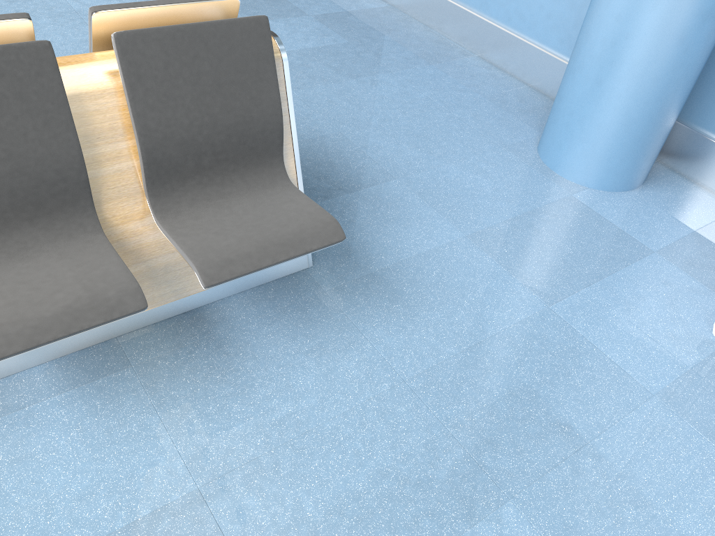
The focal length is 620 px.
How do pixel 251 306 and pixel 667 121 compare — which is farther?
pixel 667 121

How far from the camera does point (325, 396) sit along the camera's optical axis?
199 centimetres

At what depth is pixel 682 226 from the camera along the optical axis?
301 cm

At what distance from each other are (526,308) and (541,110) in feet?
5.98

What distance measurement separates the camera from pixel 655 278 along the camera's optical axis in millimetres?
2668

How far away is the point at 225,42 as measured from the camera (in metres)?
1.91

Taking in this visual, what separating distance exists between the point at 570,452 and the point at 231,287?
4.19 ft

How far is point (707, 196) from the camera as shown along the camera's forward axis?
3.25 m

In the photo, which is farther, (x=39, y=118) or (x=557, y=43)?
(x=557, y=43)

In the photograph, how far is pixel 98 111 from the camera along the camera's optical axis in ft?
5.95

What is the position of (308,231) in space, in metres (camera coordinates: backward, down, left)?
(-1.95, -0.12, 0.15)

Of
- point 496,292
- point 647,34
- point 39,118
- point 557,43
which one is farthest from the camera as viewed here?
point 557,43

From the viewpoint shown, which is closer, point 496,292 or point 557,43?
point 496,292

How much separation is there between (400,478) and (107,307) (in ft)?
3.11

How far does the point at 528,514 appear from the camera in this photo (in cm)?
177

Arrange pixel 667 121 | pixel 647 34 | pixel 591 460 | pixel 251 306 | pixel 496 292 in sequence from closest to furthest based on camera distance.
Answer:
1. pixel 591 460
2. pixel 251 306
3. pixel 496 292
4. pixel 647 34
5. pixel 667 121

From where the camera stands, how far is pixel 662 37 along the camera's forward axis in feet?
8.69

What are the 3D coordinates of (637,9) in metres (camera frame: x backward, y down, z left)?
(-2.64, -1.10, -1.19)

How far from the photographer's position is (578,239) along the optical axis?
9.24ft

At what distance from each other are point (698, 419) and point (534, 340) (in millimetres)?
593

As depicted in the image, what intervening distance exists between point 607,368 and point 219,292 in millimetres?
1428

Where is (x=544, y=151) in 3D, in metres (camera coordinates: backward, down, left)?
(-3.29, -0.62, -0.99)

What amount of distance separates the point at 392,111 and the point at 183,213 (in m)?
1.86
